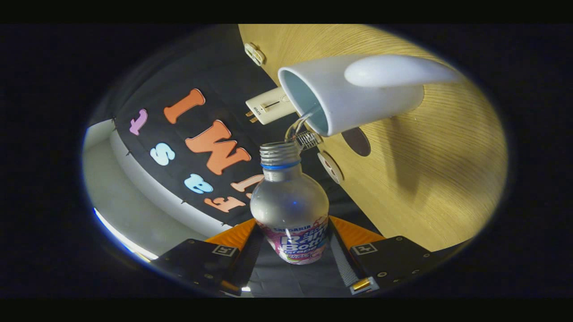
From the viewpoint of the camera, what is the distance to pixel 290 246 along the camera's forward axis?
0.106m

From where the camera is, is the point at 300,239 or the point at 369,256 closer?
the point at 369,256

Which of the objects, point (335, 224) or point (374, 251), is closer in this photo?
point (374, 251)

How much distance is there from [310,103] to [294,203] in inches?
3.27

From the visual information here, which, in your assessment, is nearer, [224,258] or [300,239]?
[224,258]

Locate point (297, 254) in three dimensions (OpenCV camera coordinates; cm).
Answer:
(0.7, 9.1, 11.1)

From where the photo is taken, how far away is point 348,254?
0.070 m

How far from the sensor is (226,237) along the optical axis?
0.307 ft

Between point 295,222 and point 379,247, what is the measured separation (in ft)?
0.202

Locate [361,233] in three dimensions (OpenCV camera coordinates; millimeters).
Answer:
(56, 60, 94)

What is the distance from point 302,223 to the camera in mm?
97

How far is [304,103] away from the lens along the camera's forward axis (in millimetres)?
98

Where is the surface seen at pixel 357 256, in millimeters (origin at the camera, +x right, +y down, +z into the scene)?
(38, 58, 60)

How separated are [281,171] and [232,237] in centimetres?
7.0

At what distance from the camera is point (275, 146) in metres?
0.096

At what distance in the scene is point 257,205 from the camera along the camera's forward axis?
103 mm

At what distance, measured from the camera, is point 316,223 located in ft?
0.335

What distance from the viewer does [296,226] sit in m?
0.097

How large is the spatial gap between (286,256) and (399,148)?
0.521 feet
